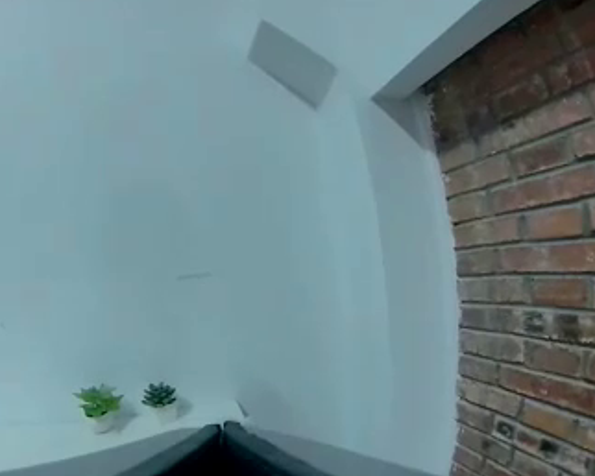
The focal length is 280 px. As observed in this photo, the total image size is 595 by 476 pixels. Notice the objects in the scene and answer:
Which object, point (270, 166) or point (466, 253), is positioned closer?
point (466, 253)

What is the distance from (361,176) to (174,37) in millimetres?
589

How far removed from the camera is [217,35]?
26.33 inches

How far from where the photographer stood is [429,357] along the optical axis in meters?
0.565

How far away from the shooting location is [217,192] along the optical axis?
601 mm

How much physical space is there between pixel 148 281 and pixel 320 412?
518 millimetres

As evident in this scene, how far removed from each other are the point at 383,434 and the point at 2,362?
0.868 m

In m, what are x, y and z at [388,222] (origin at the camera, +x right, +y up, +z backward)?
(0.184, 0.034, -0.575)

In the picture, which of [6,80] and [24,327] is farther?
[6,80]

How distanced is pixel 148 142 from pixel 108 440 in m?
0.636

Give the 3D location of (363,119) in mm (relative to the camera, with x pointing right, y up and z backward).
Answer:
(143, 252, -597)

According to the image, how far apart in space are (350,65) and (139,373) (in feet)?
2.647

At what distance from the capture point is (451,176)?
0.605 metres

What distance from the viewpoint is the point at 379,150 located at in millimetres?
596

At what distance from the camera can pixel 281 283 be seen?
0.625 m

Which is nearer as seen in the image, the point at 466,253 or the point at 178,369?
the point at 178,369

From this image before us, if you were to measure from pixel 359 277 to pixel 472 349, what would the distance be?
0.960ft

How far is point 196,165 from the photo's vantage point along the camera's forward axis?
1.946 ft

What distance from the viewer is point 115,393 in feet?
1.452

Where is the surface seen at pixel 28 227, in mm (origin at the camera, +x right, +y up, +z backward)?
(-561, 47, -426)

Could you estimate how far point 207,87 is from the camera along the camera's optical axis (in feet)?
2.079
